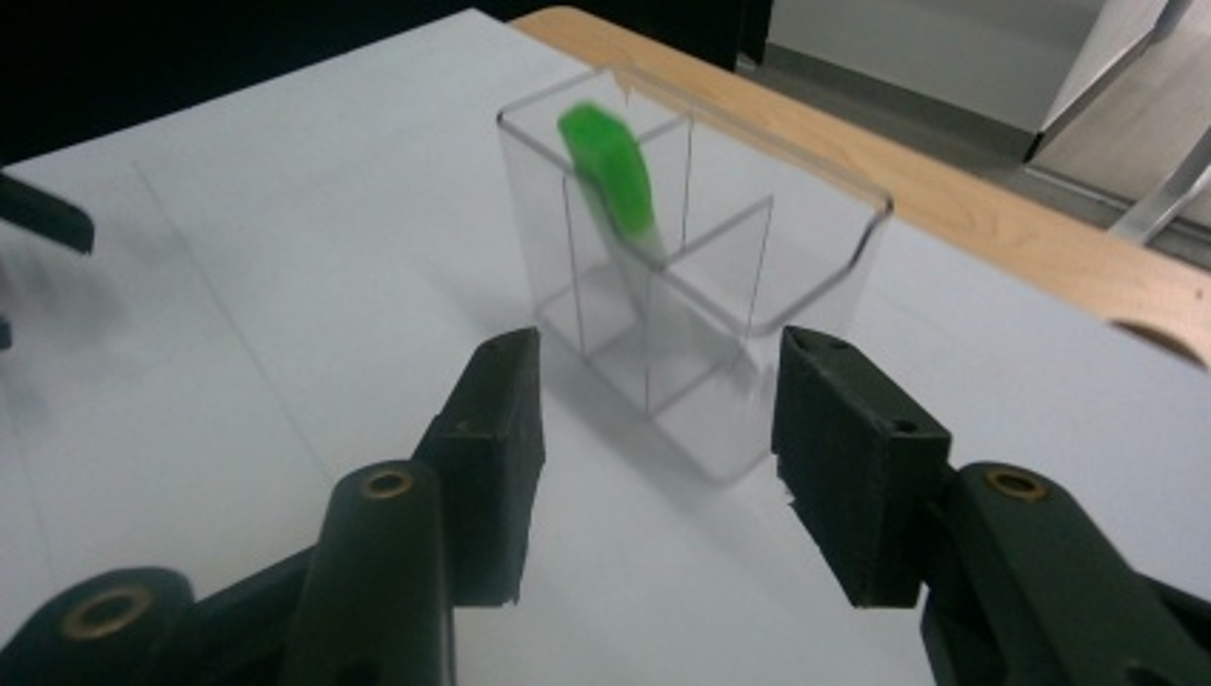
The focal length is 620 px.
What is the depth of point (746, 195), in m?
0.232
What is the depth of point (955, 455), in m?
0.237
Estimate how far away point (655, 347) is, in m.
0.214
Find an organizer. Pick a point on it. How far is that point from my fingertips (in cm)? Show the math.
Where the fingertips would meet: at (653, 378), depth ≈ 11.2 cm
Organizer: at (669, 307), depth ≈ 19.2 cm
Forward = object depth - fingertip depth = 19.2 - 11.2 = 8.0 cm
Right of the fingertips ≈ 1.1 cm
Down from the fingertips ≈ -1.7 cm
Total distance = sqrt(forward^2 + right^2 + down^2) = sqrt(8.0^2 + 1.1^2 + (-1.7)^2) = 8.3 cm
